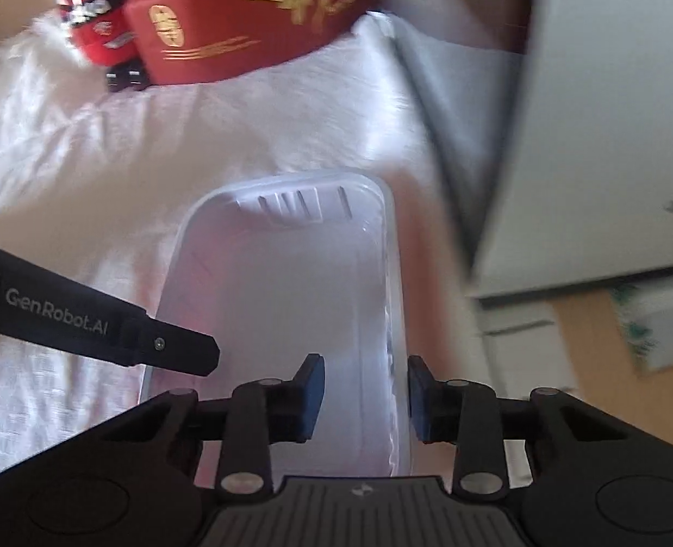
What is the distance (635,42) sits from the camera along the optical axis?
0.257ft

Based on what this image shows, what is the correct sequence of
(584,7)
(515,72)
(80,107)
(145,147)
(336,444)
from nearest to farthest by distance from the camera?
(584,7) → (515,72) → (336,444) → (145,147) → (80,107)

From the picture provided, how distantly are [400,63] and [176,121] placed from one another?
20.2 centimetres

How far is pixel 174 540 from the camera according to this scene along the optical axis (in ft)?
0.143

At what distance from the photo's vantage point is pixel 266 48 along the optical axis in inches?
13.48

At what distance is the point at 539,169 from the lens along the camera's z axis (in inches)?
4.77

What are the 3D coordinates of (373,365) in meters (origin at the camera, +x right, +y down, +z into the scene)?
(0.014, 0.036, 0.156)

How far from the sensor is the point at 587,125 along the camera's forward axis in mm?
105

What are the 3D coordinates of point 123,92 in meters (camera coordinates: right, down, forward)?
(-0.247, -0.205, 0.385)

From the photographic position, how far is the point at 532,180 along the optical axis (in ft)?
0.411

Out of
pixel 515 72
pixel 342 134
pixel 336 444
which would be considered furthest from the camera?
pixel 342 134

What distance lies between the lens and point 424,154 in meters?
0.212

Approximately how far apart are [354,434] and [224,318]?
0.079 metres

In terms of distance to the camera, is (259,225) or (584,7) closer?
(584,7)

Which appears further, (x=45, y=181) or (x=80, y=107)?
(x=80, y=107)

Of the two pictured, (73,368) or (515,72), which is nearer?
(515,72)

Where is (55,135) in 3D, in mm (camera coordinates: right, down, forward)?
(-321, -153, 357)

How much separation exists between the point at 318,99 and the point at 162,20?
176 millimetres

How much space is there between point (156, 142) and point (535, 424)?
34.6 cm

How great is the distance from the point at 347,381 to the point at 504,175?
9.7 centimetres

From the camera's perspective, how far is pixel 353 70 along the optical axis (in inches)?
12.82

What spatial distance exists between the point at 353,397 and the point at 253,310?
0.061m

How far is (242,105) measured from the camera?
32.5cm
